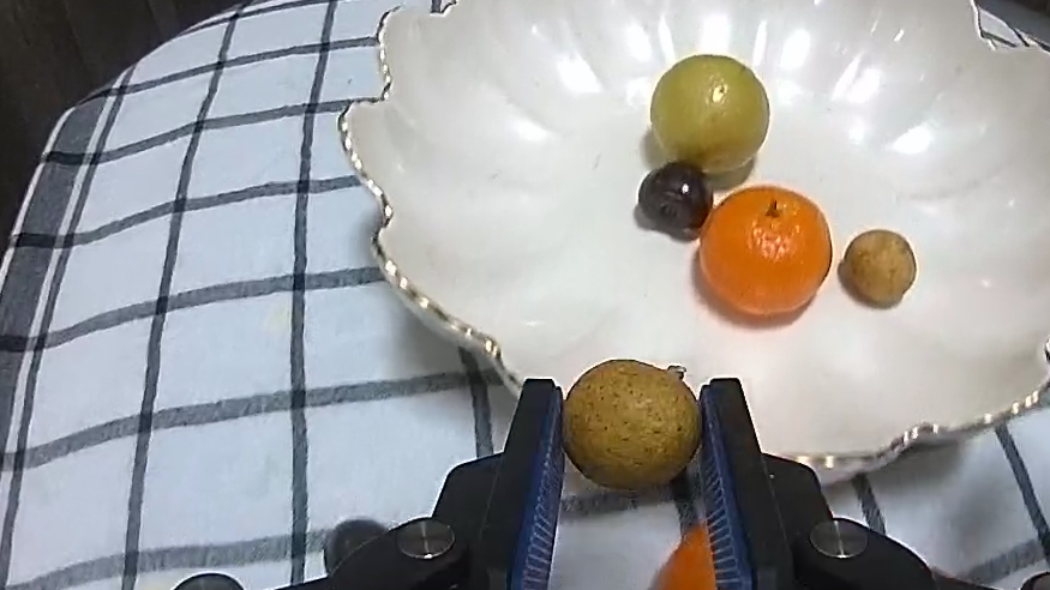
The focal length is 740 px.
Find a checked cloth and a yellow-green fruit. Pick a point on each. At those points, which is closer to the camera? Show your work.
Checked cloth: at (202, 380), depth ≈ 22.8 cm
Yellow-green fruit: at (628, 413), depth ≈ 10.8 cm
Depths: 10.8 < 22.8
Answer: yellow-green fruit
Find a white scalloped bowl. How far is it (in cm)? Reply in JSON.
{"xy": [502, 152], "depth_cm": 29.9}
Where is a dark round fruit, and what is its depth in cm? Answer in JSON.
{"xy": [675, 196], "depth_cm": 27.0}
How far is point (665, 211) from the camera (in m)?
0.274
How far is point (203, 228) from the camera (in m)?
0.274
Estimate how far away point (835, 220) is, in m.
0.292
